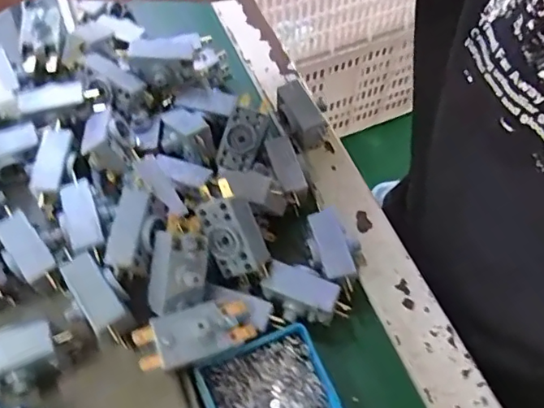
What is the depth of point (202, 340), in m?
0.291
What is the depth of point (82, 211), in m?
0.327
